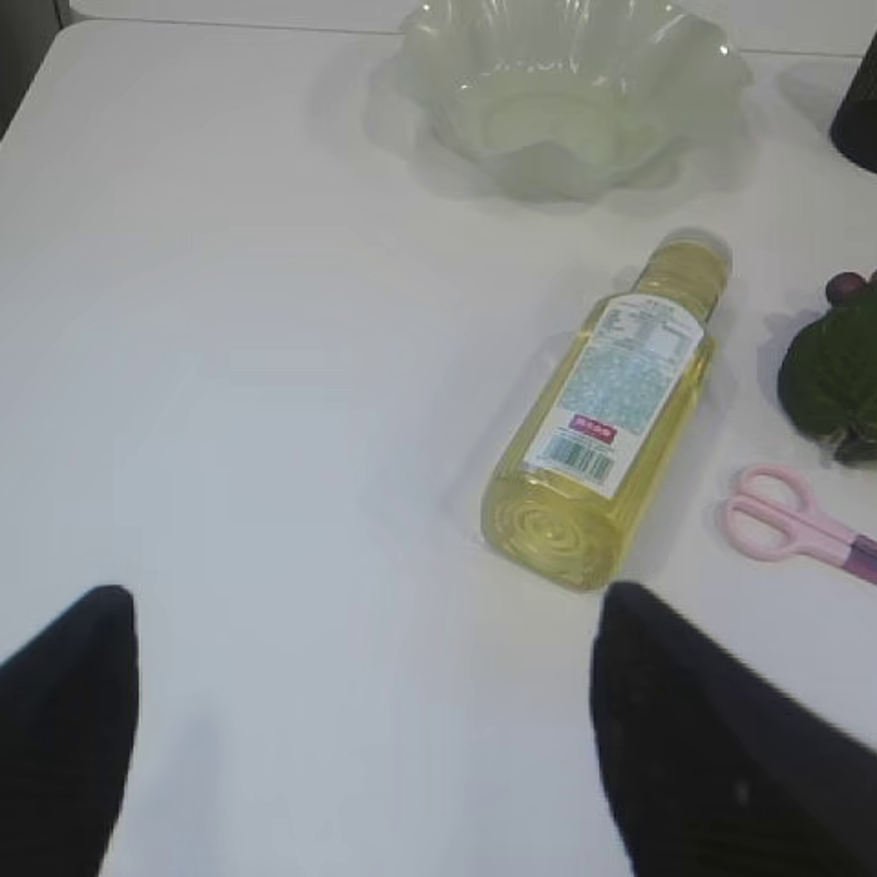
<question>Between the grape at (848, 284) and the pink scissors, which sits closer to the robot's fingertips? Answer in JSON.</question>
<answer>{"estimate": "pink scissors"}</answer>
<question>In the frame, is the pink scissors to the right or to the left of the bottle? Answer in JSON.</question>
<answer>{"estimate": "right"}</answer>
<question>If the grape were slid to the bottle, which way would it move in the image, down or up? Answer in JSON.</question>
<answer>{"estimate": "down"}</answer>
